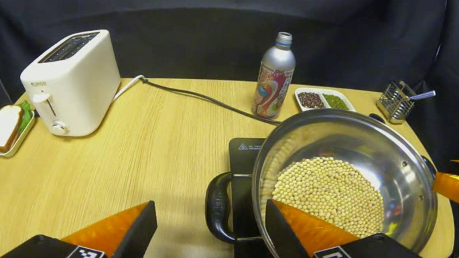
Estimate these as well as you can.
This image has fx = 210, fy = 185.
Question: For a two-finger grasp, how wide is the bottle?
A) 11.6 centimeters B) 5.7 centimeters
Answer: B)

Question: Which of the two, the pot or the bottle, is further from the camera?
A) the pot B) the bottle
Answer: B)

Question: Give me the range from the camera to the white toaster.
A) 88.1 centimeters B) 160.2 centimeters C) 48.4 centimeters D) 26.6 centimeters
Answer: D)

